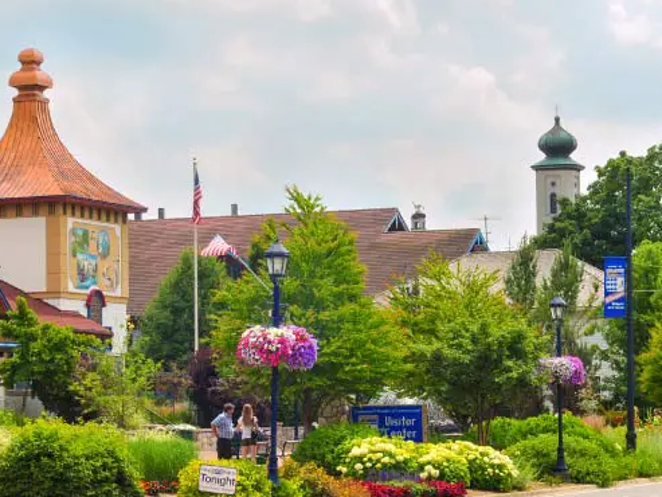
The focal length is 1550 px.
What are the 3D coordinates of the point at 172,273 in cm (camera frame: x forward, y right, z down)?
(7893, -806, 126)

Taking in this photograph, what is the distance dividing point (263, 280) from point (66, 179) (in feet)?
110

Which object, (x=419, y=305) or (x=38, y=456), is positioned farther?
(x=419, y=305)

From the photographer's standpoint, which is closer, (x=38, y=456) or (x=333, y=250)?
(x=38, y=456)

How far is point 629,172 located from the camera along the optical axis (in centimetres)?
4561

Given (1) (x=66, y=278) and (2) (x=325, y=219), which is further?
(1) (x=66, y=278)

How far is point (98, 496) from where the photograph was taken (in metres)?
28.0

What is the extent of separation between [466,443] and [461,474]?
1536 mm

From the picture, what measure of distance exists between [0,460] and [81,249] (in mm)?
47346

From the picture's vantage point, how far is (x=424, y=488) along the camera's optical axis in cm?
2989

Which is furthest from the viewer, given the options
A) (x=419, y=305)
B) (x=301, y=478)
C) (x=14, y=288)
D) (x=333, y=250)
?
(x=14, y=288)

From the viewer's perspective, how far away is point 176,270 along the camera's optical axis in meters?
78.4

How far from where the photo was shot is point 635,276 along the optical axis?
73.6 meters

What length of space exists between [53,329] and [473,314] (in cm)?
1702

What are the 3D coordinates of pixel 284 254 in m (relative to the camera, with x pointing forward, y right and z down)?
(26.96, -0.82, 0.10)

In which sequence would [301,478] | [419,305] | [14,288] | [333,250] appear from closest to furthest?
[301,478] < [333,250] < [419,305] < [14,288]

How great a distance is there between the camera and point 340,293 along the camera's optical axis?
1577 inches

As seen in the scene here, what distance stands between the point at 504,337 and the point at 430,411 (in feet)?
68.2

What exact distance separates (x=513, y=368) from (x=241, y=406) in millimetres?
20243

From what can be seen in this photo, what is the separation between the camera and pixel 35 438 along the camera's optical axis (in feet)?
91.7

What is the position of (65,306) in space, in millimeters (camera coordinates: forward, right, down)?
(73570, -12621, 2771)

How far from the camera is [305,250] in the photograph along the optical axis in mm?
40408

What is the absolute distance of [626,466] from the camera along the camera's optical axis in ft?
123
